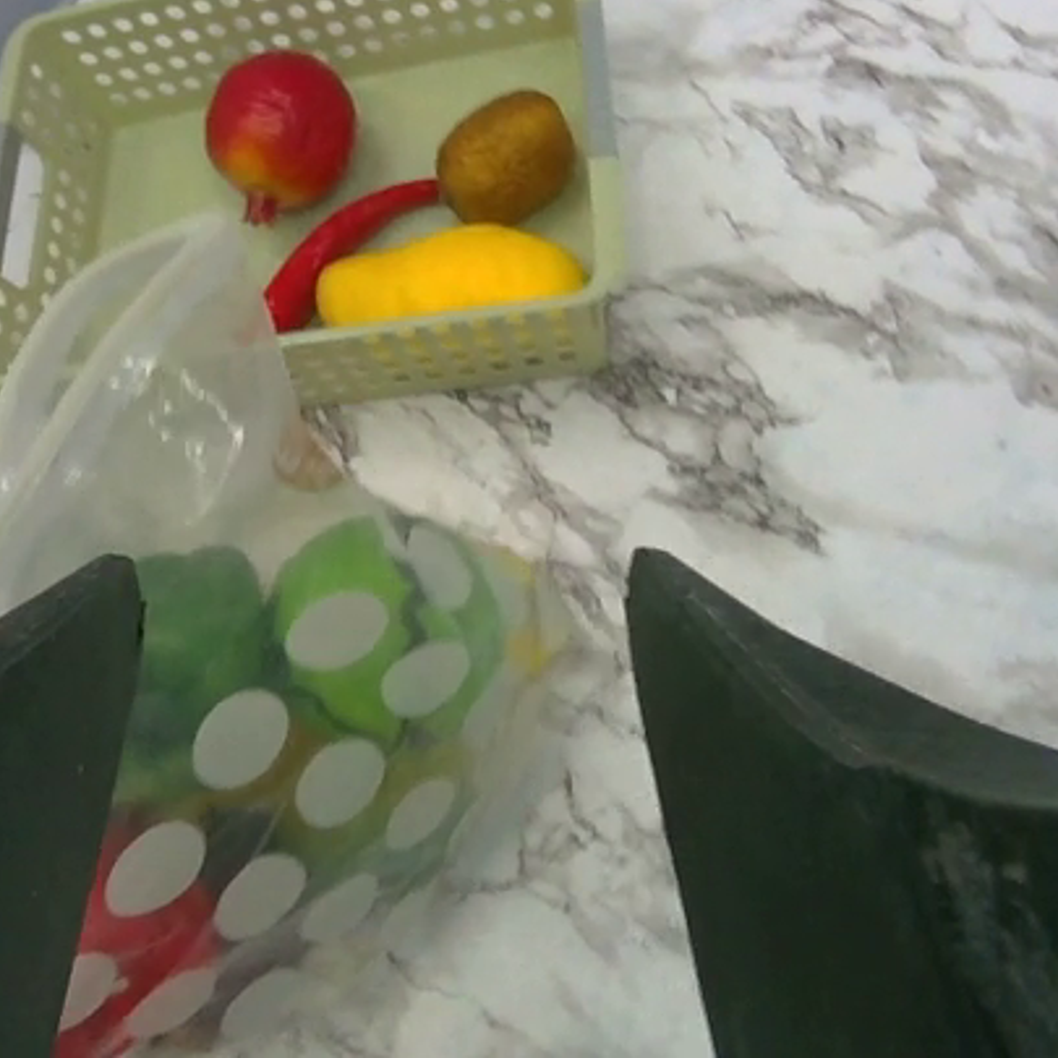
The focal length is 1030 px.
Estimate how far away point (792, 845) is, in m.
0.082
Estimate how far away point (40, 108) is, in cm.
52.3
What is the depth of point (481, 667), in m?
0.335
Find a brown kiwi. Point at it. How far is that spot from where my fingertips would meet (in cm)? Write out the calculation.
Where the fingertips would meet: at (380, 572), depth ≈ 14.9 cm
Brown kiwi: at (510, 155), depth ≈ 45.9 cm
Forward = object depth − fingertip depth = 45.9 − 14.9 = 31.0 cm
Right of the fingertips ≈ 4.6 cm
Down from the fingertips ≈ -14.6 cm
Distance = √(forward² + right² + down²) = √(31.0² + 4.6² + (-14.6)²) = 34.6 cm
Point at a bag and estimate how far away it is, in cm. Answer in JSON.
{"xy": [348, 654], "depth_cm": 28.5}
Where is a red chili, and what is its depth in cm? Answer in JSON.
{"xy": [353, 223], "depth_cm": 49.2}
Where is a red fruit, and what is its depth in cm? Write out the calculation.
Position in the image: (278, 116)
Opposite edges: (246, 59), (317, 201)
Size in the image = √((317 − 246)² + (201 − 59)²) = 159 px
Real size ≈ 7.3 cm
Depth = focal length × real size ÷ size in the image = 1030 × 7.3 ÷ 159 = 47.3 cm
